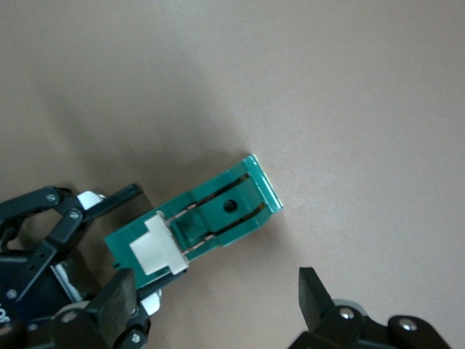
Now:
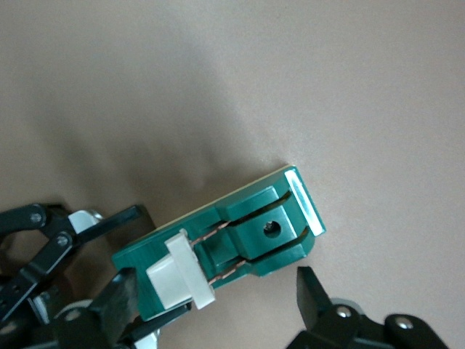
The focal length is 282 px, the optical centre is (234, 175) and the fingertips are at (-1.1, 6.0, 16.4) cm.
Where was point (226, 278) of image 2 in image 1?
[197, 250]
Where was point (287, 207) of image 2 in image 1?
[242, 187]
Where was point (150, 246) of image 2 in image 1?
[135, 227]
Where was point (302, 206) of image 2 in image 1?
[260, 187]
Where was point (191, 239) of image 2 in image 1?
[167, 218]
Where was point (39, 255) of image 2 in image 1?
[56, 228]
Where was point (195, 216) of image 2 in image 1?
[173, 199]
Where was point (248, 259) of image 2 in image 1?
[213, 233]
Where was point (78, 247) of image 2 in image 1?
[87, 221]
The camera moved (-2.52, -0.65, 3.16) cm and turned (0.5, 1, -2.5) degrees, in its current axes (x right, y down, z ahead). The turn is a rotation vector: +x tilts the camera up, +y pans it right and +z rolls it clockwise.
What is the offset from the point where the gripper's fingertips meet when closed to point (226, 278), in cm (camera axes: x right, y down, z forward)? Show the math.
In image 1: (197, 250)
Lens distortion: small
Corrected for the turn = (197, 250) rotated by (-0.5, -1, 2.5) degrees = (189, 251)
Shift in x = 189 − 226 = -37 px
Pixels from centre = 189 − 234 = -45 px
Depth = (focal length × move right − pixels from centre × move ahead) ÷ shift = (282 × (-2.52) − (-45) × 3.16) ÷ (-37) = (-710.64 − (-142.2)) ÷ (-37) = -568.44 ÷ (-37) = 15.4 cm
Right of the camera = (x − centre x) × depth ÷ focal length = (226 − 234) × 15.4 ÷ 282 = -0.4 cm
Down from the camera = (y − centre y) × depth ÷ focal length = (278 − 175) × 15.4 ÷ 282 = 5.6 cm
From the fingertips = (right, down, depth) − fingertips = (-0.4, 5.6, 15.4) − (-1.1, 6.0, 16.4) = (0.7, -0.4, -1.0) cm
Between the fingers? yes
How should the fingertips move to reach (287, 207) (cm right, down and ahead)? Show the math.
In image 1: (242, 187)
Lens distortion: small
Corrected for the turn = (242, 187) rotated by (-0.5, -1, 2.5) degrees = (236, 190)
Shift in x = 236 − 287 = -51 px
Pixels from centre = 236 − 234 = 2 px
Depth = (focal length × move right − pixels from centre × move ahead) ÷ shift = (282 × (-2.52) − 2 × 3.16) ÷ (-51) = (-710.64 − 6.32) ÷ (-51) = -716.96 ÷ (-51) = 14.1 cm
Right of the camera = (x − centre x) × depth ÷ focal length = (287 − 234) × 14.1 ÷ 282 = 2.6 cm
Down from the camera = (y − centre y) × depth ÷ focal length = (207 − 175) × 14.1 ÷ 282 = 1.6 cm
From the fingertips = (right, down, depth) − fingertips = (2.6, 1.6, 14.1) − (-1.1, 6.0, 16.4) = (3.7, -4.4, -2.3) cm
Between the fingers? no
